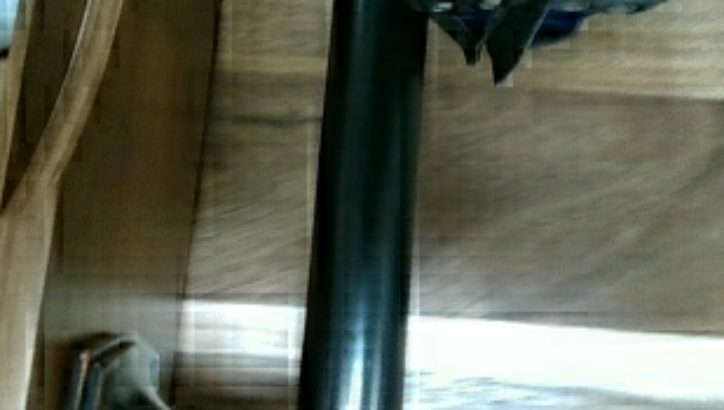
Camera distance of the surface at (439, 369)? Measure in meters. Use a full sentence. -> Relative to the camera, the surface at (439, 369) sits at a depth of 0.212 metres.
Taking depth into account, what's the distance between the surface at (544, 282) and the surface at (214, 123)? Measure in meters. Use a full sentence. -> A straight line from the surface at (544, 282) to the surface at (214, 123) would be 0.111 metres long.
Now find how far the surface at (535, 111) is from the surface at (301, 308). Measure in meters. Use a full sentence. -> Between the surface at (301, 308) and the surface at (535, 111), the distance is 0.094 metres.
Let me know the depth of the surface at (654, 101). Measure in meters. Use a full sentence. -> By my estimate, the surface at (654, 101) is 0.227 metres from the camera.
Camera distance of the surface at (301, 308)? Measure in meters. Use a full sentence. -> Relative to the camera, the surface at (301, 308) sits at a depth of 0.213 metres.
what is distance of the surface at (544, 282) to the camera
Measure in meters. Use a full sentence. -> The depth of the surface at (544, 282) is 0.216 metres.
